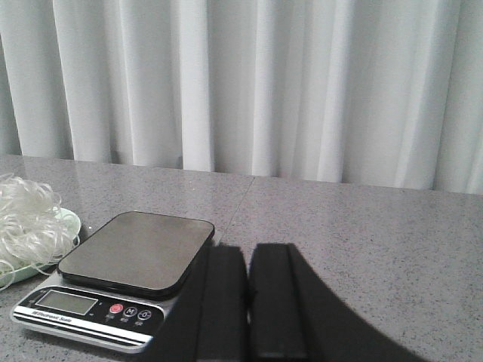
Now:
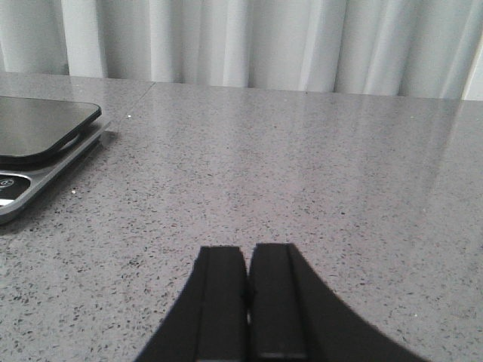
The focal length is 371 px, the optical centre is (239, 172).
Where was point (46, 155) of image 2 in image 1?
[176, 287]
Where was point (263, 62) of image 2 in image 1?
[358, 157]
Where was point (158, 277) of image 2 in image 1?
out of view
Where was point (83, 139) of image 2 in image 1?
hidden
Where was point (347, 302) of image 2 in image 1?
out of view
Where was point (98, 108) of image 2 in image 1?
[213, 228]
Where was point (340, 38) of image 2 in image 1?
[440, 137]
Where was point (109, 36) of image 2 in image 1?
[218, 137]
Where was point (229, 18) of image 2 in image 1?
[325, 121]
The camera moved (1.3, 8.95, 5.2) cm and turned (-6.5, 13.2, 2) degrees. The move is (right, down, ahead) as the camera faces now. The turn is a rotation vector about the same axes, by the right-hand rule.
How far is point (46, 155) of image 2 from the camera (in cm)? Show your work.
Match in image 1: (176, 287)
Lens distortion: small
Corrected for the turn = (176, 287) rotated by (6.5, -13.2, -2) degrees = (90, 252)
Shift in y = 252 - 155 = 97 px
Pixels from centre = 252 - 172 = 80 px
Depth = (focal length · move down - pixels from centre · move ahead) / shift = (371 · 8.95 - 80 · 5.2) / 97 = (3320.45 - 416) / 97 = 2904.45 / 97 = 29.9 cm
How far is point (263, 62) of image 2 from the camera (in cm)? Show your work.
Match in image 1: (358, 157)
Lens distortion: small
Corrected for the turn = (358, 157) rotated by (6.5, -13.2, -2) degrees = (268, 113)
Shift in y = 113 - 62 = 51 px
Pixels from centre = 113 - 172 = -59 px
Depth = (focal length · move down - pixels from centre · move ahead) / shift = (371 · 8.95 - (-59) · 5.2) / 51 = (3320.45 - (-306.8)) / 51 = 3627.25 / 51 = 71.1 cm
